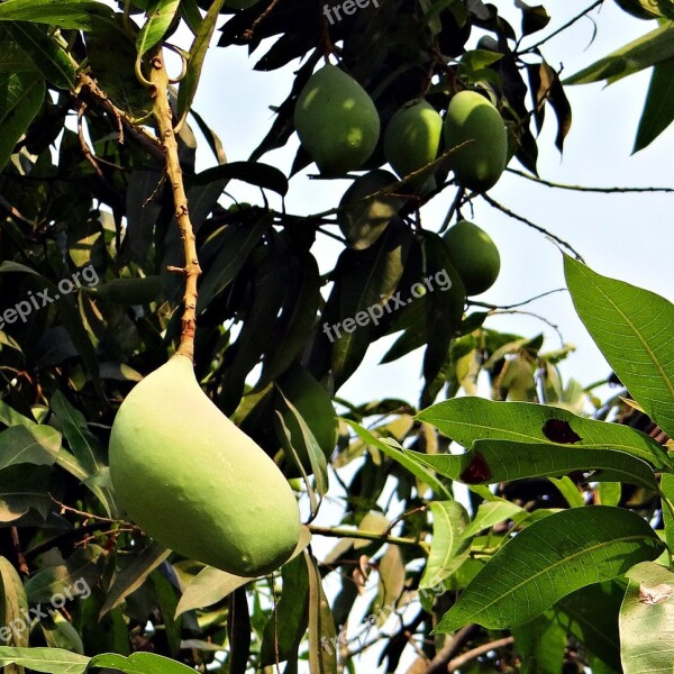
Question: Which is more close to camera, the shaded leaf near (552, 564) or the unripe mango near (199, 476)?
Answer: the unripe mango

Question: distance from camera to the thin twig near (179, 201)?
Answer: 86.6 centimeters

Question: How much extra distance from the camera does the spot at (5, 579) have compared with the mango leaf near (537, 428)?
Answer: 25.5 centimeters

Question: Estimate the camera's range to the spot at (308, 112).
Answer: 133.5 centimeters

